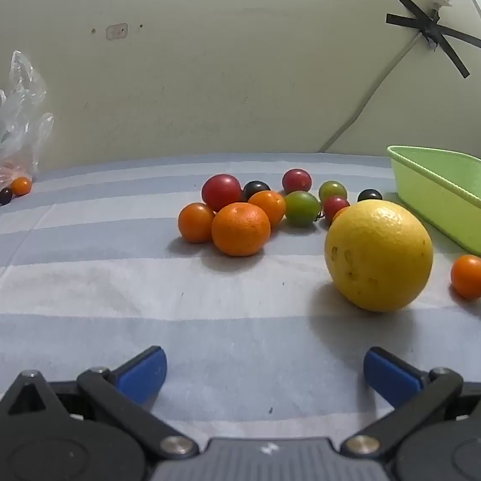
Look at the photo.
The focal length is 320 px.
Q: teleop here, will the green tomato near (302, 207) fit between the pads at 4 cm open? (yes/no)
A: Yes
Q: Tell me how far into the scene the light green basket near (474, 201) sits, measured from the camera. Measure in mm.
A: That's 210 mm.
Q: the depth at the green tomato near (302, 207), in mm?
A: The camera is 250 mm from the green tomato near (302, 207).
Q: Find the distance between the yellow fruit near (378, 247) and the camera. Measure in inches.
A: Around 6.1 in.
